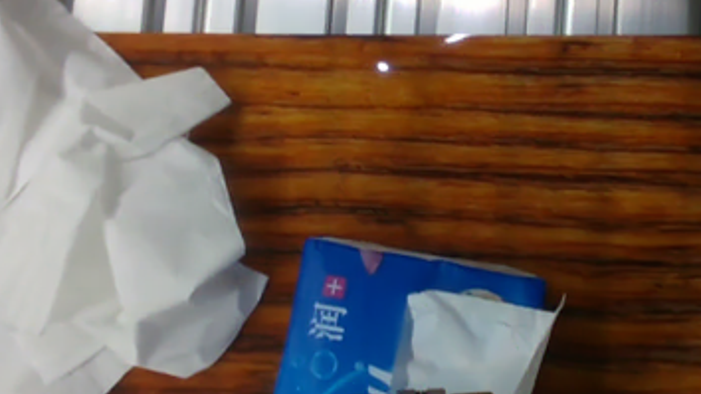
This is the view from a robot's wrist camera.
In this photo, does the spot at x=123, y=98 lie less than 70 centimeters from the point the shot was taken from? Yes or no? Yes
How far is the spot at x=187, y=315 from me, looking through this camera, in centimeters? Approximately 35.7 centimeters
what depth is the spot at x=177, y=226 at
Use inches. Approximately 13.8 inches
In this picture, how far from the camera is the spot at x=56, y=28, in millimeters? Approximately 393 millimeters
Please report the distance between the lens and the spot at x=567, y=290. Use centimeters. Approximately 37.2 centimeters
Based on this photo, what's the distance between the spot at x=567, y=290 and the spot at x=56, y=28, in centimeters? Approximately 24.3 centimeters
